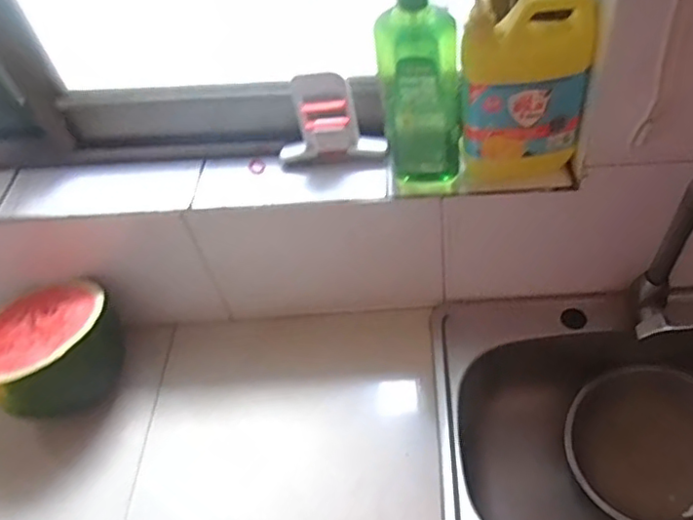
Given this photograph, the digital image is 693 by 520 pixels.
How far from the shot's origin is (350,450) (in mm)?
760

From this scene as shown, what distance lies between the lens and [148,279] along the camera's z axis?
900 millimetres

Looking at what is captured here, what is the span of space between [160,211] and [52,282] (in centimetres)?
21.3

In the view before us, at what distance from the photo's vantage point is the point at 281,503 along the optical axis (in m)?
0.727

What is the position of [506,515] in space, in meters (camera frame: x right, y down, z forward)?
(0.224, 0.358, 0.803)

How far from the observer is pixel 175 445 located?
811mm

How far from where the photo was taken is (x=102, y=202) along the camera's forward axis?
33.09 inches

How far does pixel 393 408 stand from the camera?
0.803 meters

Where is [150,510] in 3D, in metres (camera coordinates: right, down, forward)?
(-0.229, 0.303, 0.759)

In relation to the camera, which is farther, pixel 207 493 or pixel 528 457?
pixel 528 457

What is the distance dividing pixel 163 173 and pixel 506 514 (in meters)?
0.661

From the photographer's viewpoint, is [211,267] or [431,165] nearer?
[431,165]

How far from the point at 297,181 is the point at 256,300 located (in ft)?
0.693

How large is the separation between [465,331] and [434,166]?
0.251 m

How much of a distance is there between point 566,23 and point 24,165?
71.6 centimetres

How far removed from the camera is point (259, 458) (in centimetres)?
77.3

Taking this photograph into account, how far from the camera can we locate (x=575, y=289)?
885 millimetres

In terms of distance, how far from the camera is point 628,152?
687 mm

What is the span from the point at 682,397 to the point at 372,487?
487mm

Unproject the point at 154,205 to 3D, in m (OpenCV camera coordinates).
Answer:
(-0.235, -0.066, 0.825)

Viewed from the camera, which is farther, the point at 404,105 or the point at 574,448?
the point at 574,448
